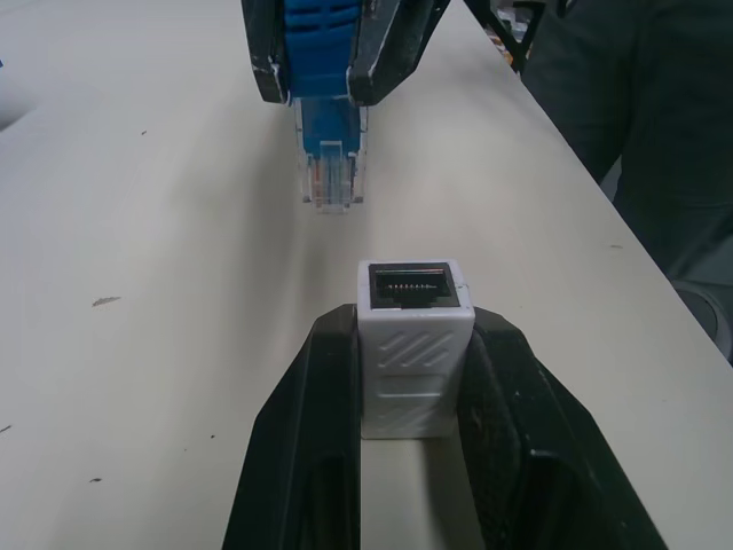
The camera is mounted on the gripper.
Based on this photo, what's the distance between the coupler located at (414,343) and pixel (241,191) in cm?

10.7 centimeters.

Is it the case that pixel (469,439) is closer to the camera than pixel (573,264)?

Yep.

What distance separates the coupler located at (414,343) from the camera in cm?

8.0 centimeters.

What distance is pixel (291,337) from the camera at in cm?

11.3 centimeters.

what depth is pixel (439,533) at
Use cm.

7.9 centimeters.

